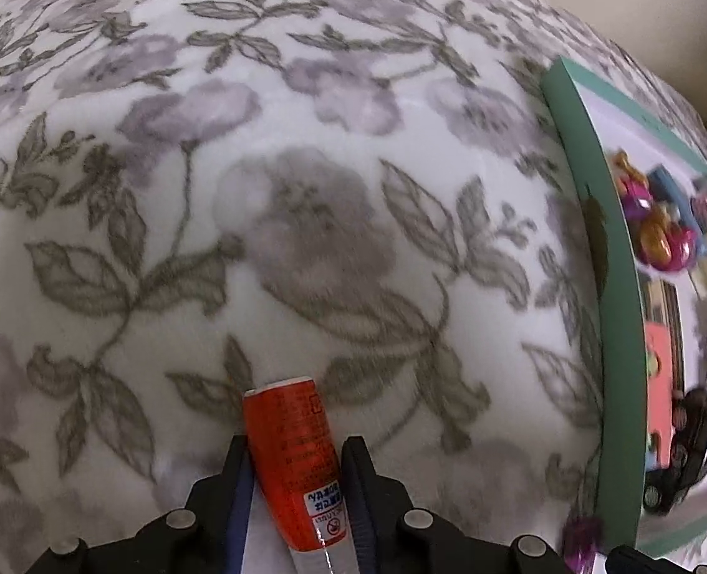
Input: How far away does pixel 111,563 sit from the point where this was shot? No need to be exact.
Output: 53 millimetres
Input: Which has the lower depth value, pixel 253,347 or pixel 542,132?
Output: pixel 253,347
Input: From this vantage point, how far off is pixel 60,409? No need to be exact.
Output: 104 millimetres
Input: what is the distance from camera to pixel 553,265 minus the distance to pixel 464,526
No need to be exact.
Output: 49 millimetres
